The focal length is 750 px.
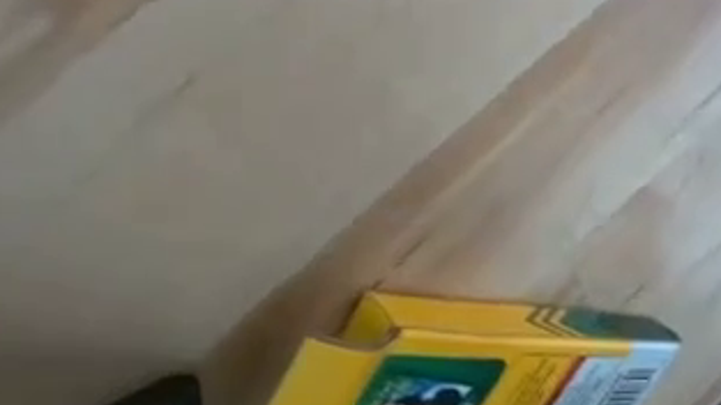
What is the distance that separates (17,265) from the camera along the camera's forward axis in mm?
87

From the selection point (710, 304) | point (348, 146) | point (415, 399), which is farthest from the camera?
point (710, 304)

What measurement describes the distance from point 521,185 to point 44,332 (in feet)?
0.26

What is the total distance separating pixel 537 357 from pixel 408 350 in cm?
3.6

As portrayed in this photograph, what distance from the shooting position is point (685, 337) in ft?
0.67

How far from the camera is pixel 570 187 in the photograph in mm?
137

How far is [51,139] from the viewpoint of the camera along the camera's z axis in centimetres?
8.1

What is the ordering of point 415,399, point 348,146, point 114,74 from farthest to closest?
1. point 415,399
2. point 348,146
3. point 114,74

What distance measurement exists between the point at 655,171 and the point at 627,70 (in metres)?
0.03

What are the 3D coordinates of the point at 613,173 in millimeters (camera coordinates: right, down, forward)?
(48, -5, 141)

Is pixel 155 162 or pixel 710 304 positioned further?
pixel 710 304

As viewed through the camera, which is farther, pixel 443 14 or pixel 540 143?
pixel 540 143

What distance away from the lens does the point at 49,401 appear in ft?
0.32

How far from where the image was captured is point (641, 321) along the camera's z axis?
17.6cm

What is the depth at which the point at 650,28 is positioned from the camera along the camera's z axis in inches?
4.92

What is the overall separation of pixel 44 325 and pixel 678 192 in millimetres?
127

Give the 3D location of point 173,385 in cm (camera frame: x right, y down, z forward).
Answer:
(-2.6, 2.5, 10.2)

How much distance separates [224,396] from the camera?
11.6 centimetres

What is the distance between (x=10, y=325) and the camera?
9.0 centimetres

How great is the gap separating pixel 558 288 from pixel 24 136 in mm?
108

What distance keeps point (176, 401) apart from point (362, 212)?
0.04m

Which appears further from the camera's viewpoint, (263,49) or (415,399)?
(415,399)

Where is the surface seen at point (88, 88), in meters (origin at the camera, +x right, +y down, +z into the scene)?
(-0.028, -0.012, 0.081)
